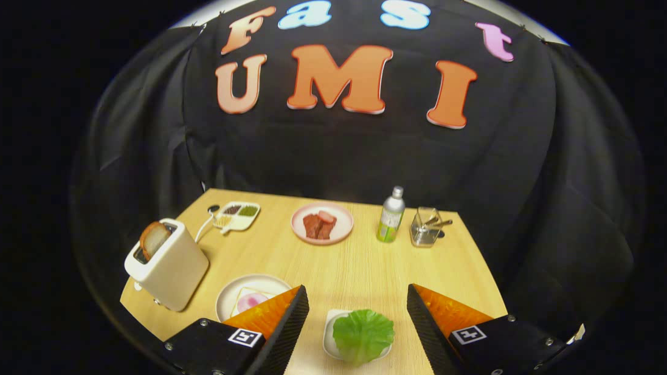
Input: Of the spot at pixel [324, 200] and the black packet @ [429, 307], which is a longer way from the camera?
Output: not in frame
Input: Find the black cloth booth wall and give the pixel.
Output: [365, 157]
Input: Would you say the crinkled bright green lettuce leaf is behind the spot at pixel [348, 282], depth-wise, from the camera's view? (yes/no)
Output: no
Input: Depth reading at the pink topping @ [250, 301]?
Output: approximately 334mm
